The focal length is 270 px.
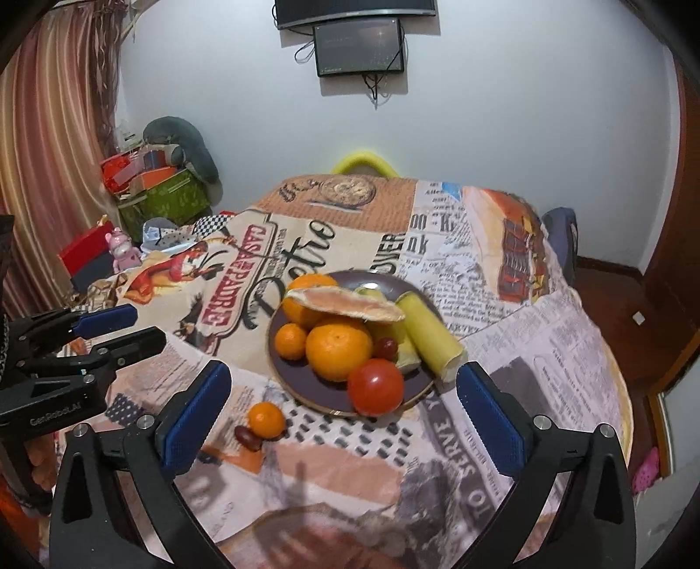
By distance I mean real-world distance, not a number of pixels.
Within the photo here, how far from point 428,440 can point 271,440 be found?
5.63 inches

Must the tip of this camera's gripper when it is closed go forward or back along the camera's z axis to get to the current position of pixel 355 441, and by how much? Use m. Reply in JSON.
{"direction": "forward", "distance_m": 0.082}

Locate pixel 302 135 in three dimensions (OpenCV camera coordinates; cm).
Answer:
(-20.3, -78.8, 122.0)

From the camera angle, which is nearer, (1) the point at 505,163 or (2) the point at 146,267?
(2) the point at 146,267

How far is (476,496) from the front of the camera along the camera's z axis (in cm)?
15.9

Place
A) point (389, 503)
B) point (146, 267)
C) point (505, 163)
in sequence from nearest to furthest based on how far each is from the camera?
1. point (389, 503)
2. point (146, 267)
3. point (505, 163)

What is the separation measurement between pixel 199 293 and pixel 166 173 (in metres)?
1.299

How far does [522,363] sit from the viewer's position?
0.248 m

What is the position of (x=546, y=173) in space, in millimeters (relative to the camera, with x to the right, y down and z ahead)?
(1056, -604, 1009)

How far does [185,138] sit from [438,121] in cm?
134.0

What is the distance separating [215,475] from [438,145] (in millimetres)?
1390

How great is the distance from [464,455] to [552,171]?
4.852 ft

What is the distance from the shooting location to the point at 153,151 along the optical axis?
3.593 feet

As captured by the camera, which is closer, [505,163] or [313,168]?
[505,163]

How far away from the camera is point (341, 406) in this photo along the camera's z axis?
22.8 centimetres

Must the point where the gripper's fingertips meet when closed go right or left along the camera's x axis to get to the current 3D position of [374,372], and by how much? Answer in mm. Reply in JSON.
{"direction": "right", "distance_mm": 24}

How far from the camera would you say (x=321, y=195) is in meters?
0.569

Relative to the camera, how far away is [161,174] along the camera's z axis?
45.20 inches

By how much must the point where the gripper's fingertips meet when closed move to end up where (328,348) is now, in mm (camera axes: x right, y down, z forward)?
(-13, 16, 108)

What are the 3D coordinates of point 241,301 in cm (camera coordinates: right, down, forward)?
(-13.5, 1.6, 34.8)

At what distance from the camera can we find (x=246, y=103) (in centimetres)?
113.2

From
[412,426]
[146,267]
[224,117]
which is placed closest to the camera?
[412,426]

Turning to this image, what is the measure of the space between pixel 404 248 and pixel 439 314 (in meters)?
0.170

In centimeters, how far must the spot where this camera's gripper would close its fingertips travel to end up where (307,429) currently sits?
13.3

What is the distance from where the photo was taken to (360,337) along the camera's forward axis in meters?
0.244

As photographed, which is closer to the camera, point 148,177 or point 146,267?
point 146,267

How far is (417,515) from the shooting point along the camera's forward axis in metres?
0.158
